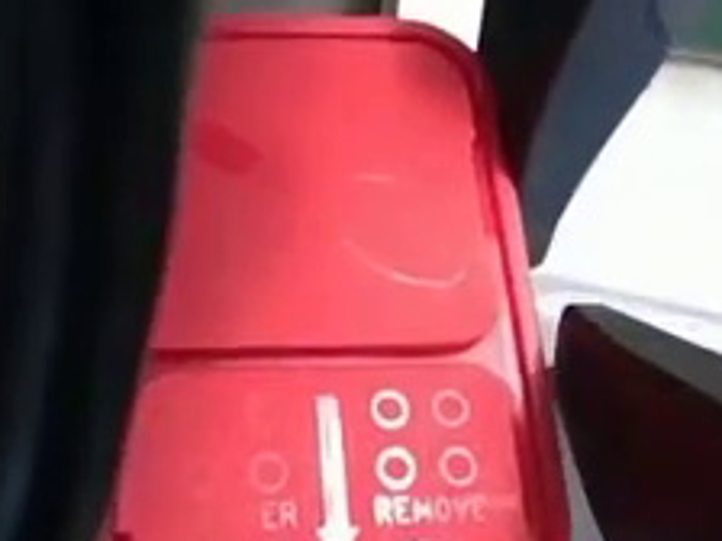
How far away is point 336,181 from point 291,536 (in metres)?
0.035

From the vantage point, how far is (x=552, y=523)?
101 millimetres

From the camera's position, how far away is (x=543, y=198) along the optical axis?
120mm

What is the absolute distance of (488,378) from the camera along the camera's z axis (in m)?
0.104

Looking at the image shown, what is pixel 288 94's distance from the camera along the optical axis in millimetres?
109

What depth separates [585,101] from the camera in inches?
4.35

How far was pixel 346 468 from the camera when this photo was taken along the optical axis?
98 millimetres

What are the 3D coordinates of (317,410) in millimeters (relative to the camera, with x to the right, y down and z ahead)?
(-4, 13, 99)

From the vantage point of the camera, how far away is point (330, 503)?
0.097 meters

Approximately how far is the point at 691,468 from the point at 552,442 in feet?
0.058

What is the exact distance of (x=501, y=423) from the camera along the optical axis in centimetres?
10.3

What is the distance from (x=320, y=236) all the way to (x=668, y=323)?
143mm

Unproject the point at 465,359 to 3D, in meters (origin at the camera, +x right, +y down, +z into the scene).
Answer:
(0.009, 0.008, 0.104)

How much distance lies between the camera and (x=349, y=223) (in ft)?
0.346

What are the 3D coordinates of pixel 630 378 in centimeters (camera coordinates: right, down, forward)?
(2.3, 0.9, 9.6)
